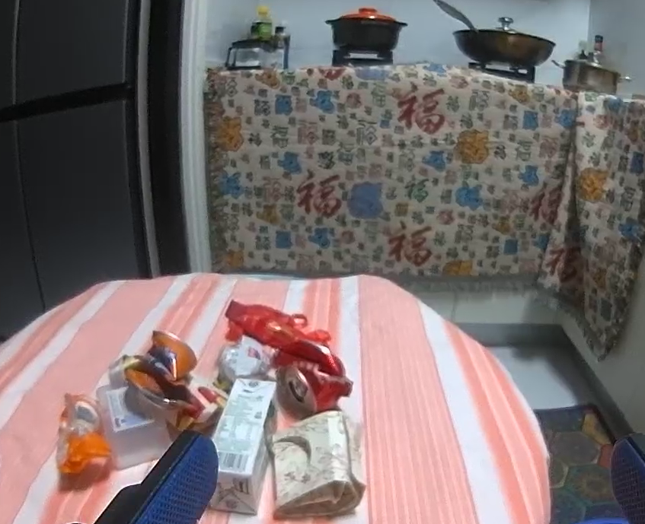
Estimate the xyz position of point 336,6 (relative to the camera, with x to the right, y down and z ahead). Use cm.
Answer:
(1.2, -94.9, 156.2)

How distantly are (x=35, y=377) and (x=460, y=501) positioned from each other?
499mm

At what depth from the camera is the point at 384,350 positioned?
549 millimetres

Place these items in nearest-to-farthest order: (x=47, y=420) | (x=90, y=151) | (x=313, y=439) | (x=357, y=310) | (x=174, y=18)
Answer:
(x=313, y=439) → (x=47, y=420) → (x=357, y=310) → (x=174, y=18) → (x=90, y=151)

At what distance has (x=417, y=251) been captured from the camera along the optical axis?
1.251 m

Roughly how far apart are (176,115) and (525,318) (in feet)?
3.789

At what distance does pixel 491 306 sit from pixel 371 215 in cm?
46.1

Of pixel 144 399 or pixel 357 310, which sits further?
pixel 357 310

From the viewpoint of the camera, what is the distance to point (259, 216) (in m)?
1.261

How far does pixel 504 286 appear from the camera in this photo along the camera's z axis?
4.243 ft

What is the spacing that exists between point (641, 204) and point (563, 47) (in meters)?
1.020

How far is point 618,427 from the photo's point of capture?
0.932 meters

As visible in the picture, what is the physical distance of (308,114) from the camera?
1.149 m

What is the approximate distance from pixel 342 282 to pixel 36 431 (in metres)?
0.489

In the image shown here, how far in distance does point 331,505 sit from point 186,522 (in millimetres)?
268

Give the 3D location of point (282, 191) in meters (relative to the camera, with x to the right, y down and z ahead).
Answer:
(-0.109, -0.186, 1.229)

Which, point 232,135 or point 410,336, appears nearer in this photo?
point 410,336

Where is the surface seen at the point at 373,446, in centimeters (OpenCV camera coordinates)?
(4.3, 16.7, 39.9)

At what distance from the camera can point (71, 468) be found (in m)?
0.336

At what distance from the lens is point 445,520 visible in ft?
1.028

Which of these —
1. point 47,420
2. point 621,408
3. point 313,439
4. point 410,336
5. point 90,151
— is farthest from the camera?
point 90,151

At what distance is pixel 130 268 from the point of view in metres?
1.282

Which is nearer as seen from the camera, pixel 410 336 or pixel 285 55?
pixel 410 336
